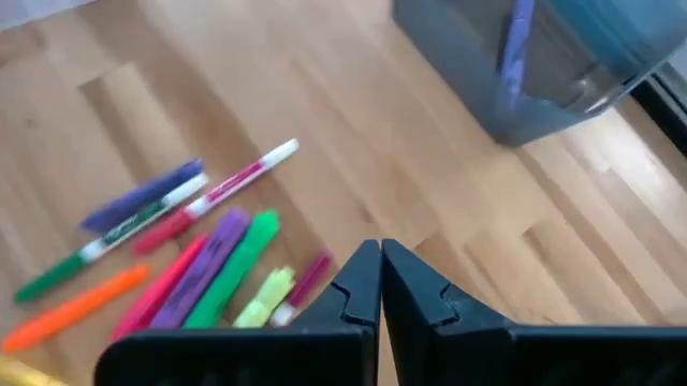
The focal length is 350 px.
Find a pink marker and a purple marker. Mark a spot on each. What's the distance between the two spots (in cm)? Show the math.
Pink marker: at (177, 223), depth ≈ 24.3 cm
Purple marker: at (206, 266), depth ≈ 23.0 cm
Difference in the image plane ≈ 3.7 cm
Depth difference = 24.3 - 23.0 = 1.3 cm
Total distance = √(difference in the image plane² + depth difference²) = √(3.7² + 1.3²) = 3.9 cm
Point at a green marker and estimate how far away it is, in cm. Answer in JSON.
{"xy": [99, 247], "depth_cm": 23.2}
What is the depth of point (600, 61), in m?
0.310
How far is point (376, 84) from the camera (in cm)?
29.5
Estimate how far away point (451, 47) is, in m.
0.270
